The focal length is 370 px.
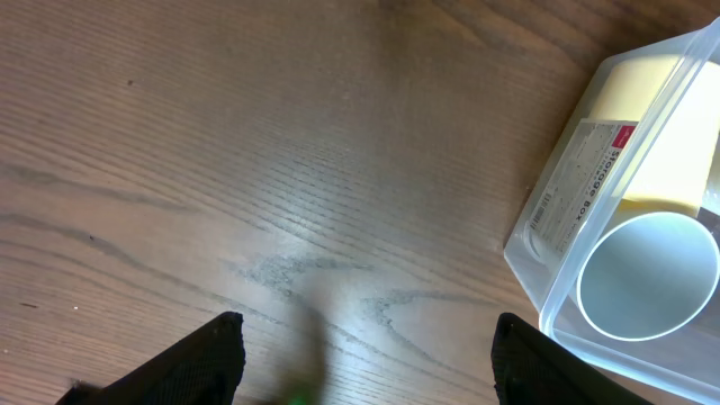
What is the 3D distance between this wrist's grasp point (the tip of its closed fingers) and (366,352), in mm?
240

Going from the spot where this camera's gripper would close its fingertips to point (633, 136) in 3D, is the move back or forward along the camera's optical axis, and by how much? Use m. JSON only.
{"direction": "forward", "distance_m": 0.078}

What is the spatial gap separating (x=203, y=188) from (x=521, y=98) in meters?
0.242

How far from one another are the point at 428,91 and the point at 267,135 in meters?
0.119

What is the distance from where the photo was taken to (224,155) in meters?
0.269

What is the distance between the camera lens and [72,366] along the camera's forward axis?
0.324m

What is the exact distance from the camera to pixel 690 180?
0.195 m

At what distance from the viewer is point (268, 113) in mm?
261

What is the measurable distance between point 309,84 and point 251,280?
0.529 ft

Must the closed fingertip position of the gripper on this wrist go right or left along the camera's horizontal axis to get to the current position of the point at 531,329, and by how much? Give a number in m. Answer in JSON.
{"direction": "right", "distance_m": 0.038}

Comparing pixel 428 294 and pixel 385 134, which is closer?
pixel 385 134

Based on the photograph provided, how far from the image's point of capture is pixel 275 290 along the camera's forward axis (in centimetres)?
30.0

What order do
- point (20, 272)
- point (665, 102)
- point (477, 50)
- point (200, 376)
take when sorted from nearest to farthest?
point (200, 376), point (665, 102), point (477, 50), point (20, 272)

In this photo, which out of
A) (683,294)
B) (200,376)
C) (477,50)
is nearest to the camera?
(200,376)

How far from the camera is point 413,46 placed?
24.7cm

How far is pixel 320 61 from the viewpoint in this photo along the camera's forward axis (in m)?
0.251

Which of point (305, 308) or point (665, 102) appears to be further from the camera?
point (305, 308)

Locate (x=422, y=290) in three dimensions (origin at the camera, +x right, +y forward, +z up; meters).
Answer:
(0.049, 0.299, -0.072)

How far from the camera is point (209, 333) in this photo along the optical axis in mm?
82

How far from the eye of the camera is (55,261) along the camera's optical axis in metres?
0.295

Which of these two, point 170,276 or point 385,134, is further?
point 170,276

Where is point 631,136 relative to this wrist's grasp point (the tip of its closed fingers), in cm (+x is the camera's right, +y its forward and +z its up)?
(13.1, 8.0, 6.6)

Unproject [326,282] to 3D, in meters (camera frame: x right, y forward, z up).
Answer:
(-0.029, 0.298, -0.065)

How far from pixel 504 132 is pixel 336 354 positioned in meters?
0.228

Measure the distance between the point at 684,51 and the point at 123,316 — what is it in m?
0.417

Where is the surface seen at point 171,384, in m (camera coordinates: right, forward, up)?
(-0.035, 0.066, -0.033)

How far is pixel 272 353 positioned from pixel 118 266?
0.480 feet
